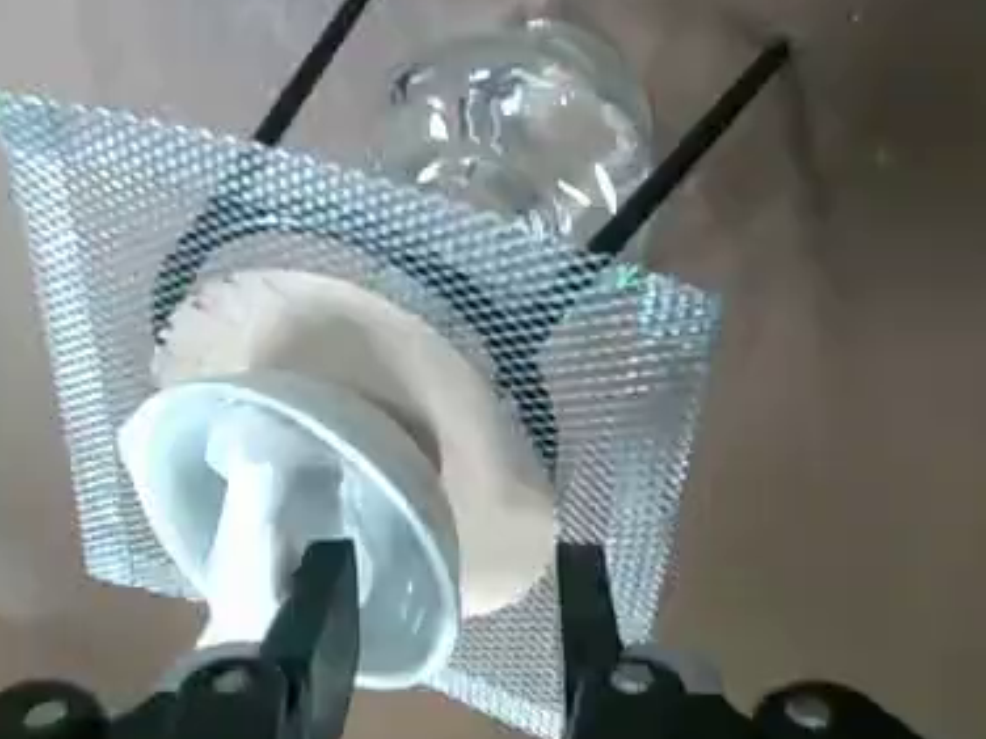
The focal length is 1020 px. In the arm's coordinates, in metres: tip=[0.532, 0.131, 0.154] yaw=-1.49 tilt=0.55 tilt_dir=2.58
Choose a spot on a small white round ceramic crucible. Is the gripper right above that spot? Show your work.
Small white round ceramic crucible: at (378, 577)
Where the gripper would land: (459, 590)
Gap right in the picture ≈ -0.012 m
Gap up in the picture ≈ 0.000 m
Picture right, in the arm's axes = (cos(yaw), sin(yaw)) = (cos(-1.49), sin(-1.49)) = (0.081, -0.997)
Picture up, in the arm's axes = (-sin(yaw), cos(yaw)) = (0.997, 0.081)
Move = gap right · picture right + gap up · picture up = -0.012 · (0.081, -0.997) + 0.000 · (0.997, 0.081) = (-0.001, 0.012) m
Goal = tip + move = (0.532, 0.131) + (-0.001, 0.012) = (0.531, 0.143) m
Distance to move = √((-0.001)² + 0.012²) = 0.012 m
Lined up (within 0.02 m)? 0.012 < 0.02, so yes
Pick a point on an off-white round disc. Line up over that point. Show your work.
Off-white round disc: at (489, 483)
Where the gripper would land: (459, 590)
Gap right in the picture ≈ 0.000 m
Gap up in the picture ≈ 0.009 m
Picture right, in the arm's axes = (cos(yaw), sin(yaw)) = (cos(-1.49), sin(-1.49)) = (0.081, -0.997)
Picture up, in the arm's axes = (-sin(yaw), cos(yaw)) = (0.997, 0.081)
Move = gap right · picture right + gap up · picture up = 0.000 · (0.081, -0.997) + 0.009 · (0.997, 0.081) = (0.009, 0.001) m
Goal = tip + move = (0.532, 0.131) + (0.009, 0.001) = (0.541, 0.132) m
Distance to move = √(0.009² + 0.001²) = 0.009 m
Already lined up (within 0.02 m)? 0.009 < 0.02, so yes
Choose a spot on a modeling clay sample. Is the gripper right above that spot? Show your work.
Modeling clay sample: at (247, 551)
Where the gripper would land: (459, 590)
Gap right in the picture ≈ -0.028 m
Gap up in the picture ≈ 0.009 m
Picture right, in the arm's axes = (cos(yaw), sin(yaw)) = (cos(-1.49), sin(-1.49)) = (0.081, -0.997)
Picture up, in the arm's axes = (-sin(yaw), cos(yaw)) = (0.997, 0.081)
Move = gap right · picture right + gap up · picture up = -0.028 · (0.081, -0.997) + 0.009 · (0.997, 0.081) = (0.007, 0.029) m
Goal = tip + move = (0.532, 0.131) + (0.007, 0.029) = (0.539, 0.160) m
Distance to move = √(0.007² + 0.029²) = 0.030 m
Lined up (within 0.02 m)? 0.030 ≥ 0.02, so no
